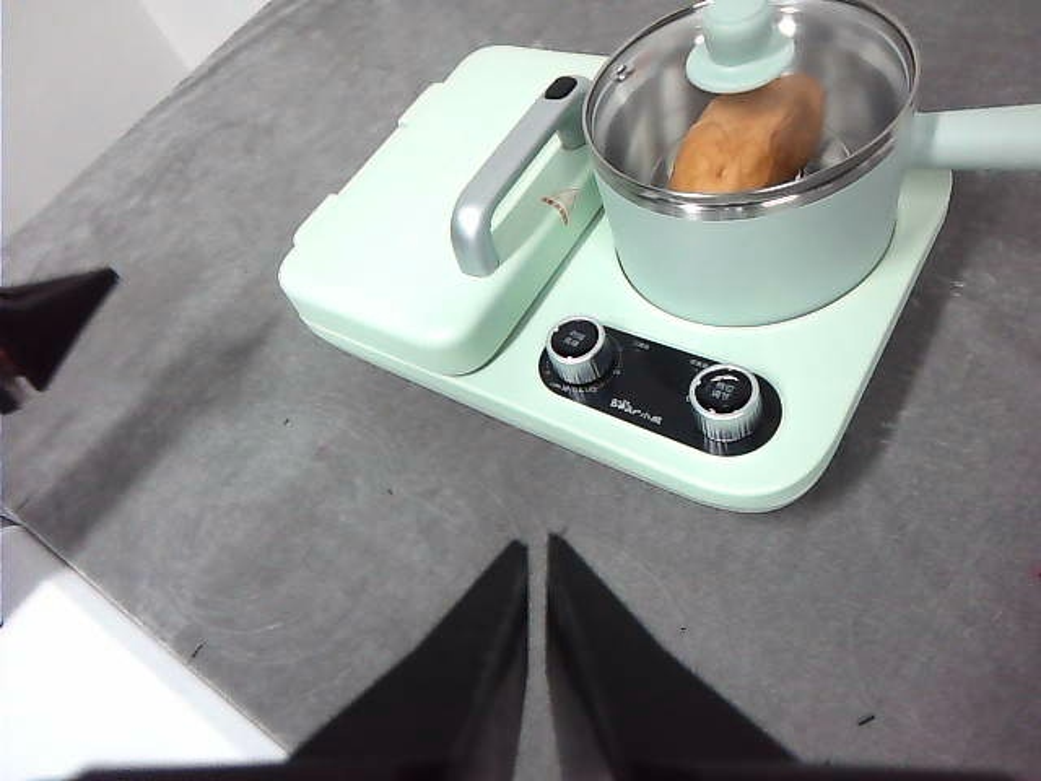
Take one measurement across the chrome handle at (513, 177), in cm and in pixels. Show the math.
Actual size ≈ 13.3 cm
Edges: (457, 260), (583, 76)
Size in the image = √((583 - 457)² + (260 - 76)²) = 223 px
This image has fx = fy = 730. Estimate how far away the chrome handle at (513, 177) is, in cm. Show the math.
Distance = focal length · actual size / size in the image = 730 · 13.3 / 223 = 43.5 cm
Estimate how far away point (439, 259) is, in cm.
43.2
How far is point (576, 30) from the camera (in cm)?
69.7
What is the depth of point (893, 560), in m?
0.355
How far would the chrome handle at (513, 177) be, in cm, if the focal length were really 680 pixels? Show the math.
Distance = focal length · actual size / size in the image = 680 · 13.3 / 223 = 40.6 cm
